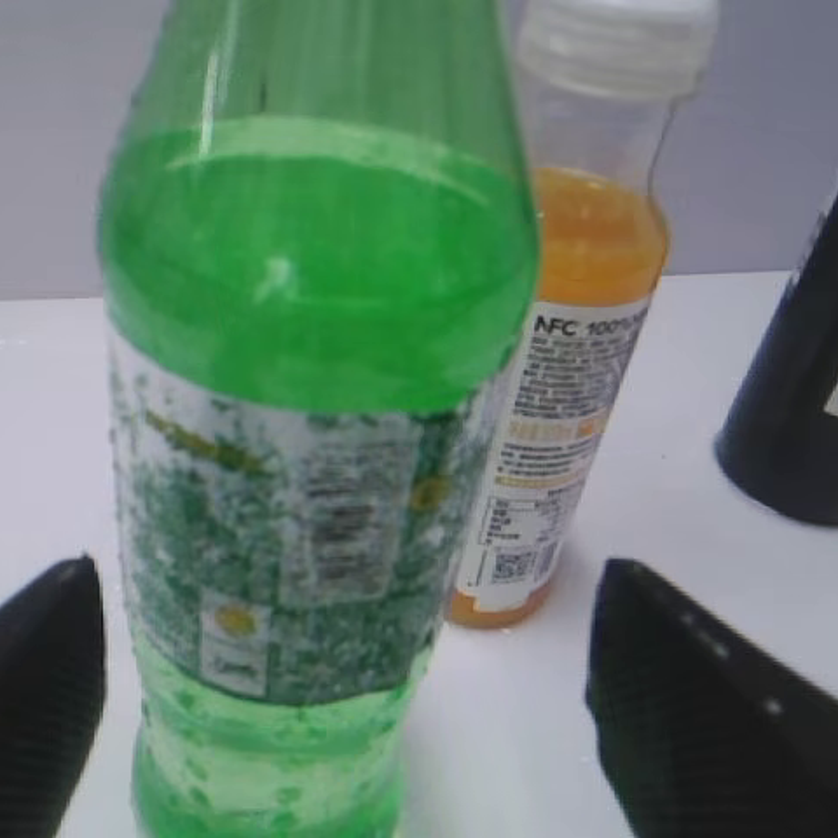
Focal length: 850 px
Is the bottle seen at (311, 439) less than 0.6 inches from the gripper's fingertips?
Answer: No
